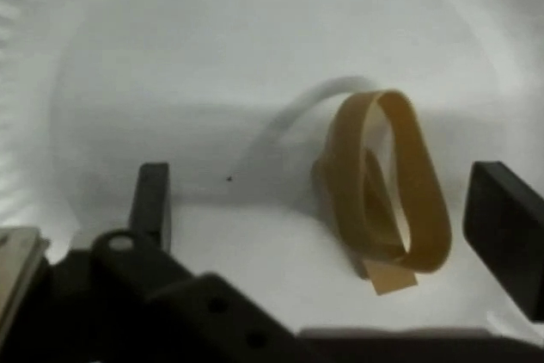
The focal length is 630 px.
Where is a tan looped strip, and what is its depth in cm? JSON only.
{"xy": [378, 234], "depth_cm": 17.7}
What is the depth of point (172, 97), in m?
0.183
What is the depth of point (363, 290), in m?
0.200
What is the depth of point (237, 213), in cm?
19.6
